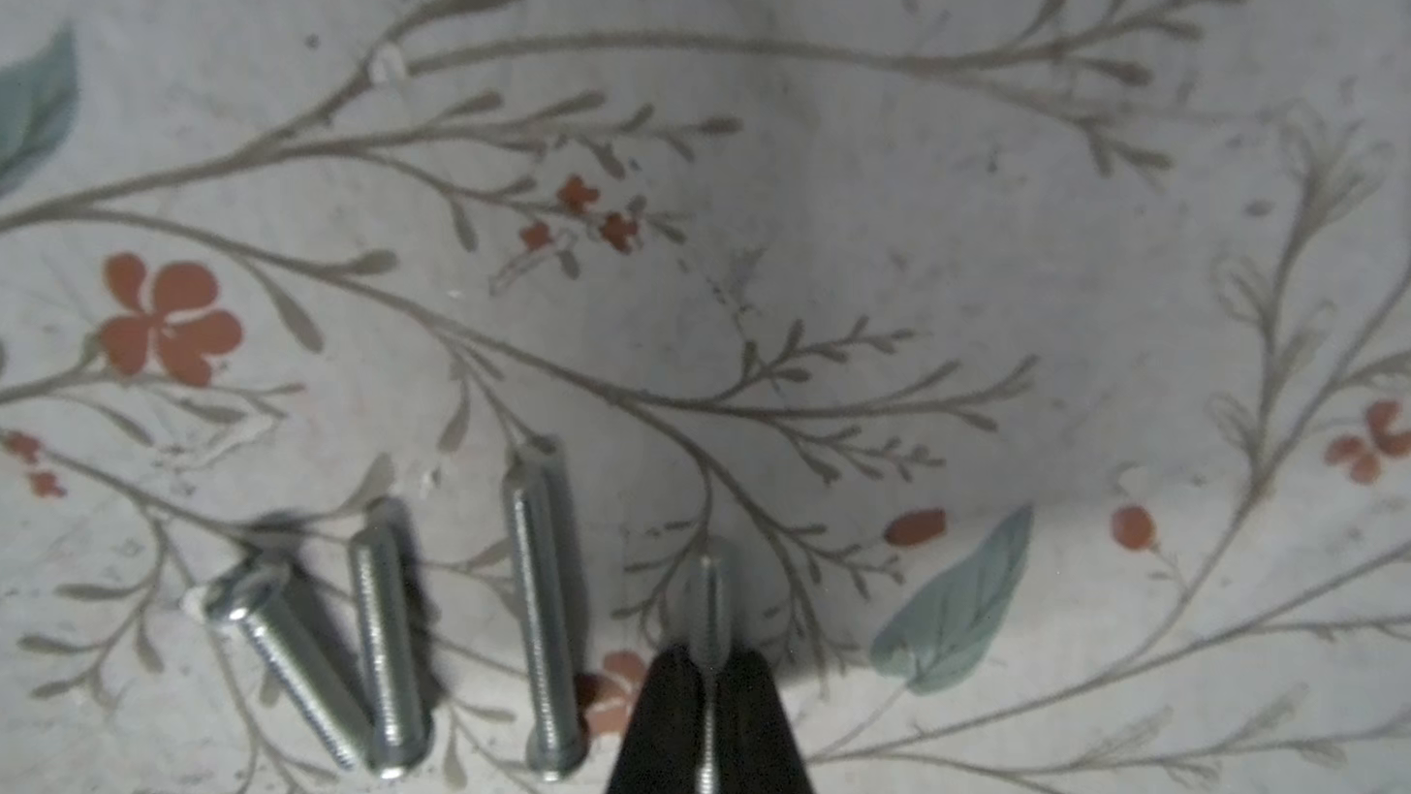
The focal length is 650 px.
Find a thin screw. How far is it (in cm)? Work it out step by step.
Position in the image: (243, 603)
Opposite edges: (229, 571), (369, 727)
Span in the image = √((369 − 229)² + (727 − 571)²) = 210 px
Real span ≈ 2.9 cm
Distance from the camera = focal length × real span / span in the image = 650 × 2.9 / 210 = 9.0 cm
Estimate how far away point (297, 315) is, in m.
0.076
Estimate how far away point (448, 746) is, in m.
0.099
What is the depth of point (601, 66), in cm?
6.9
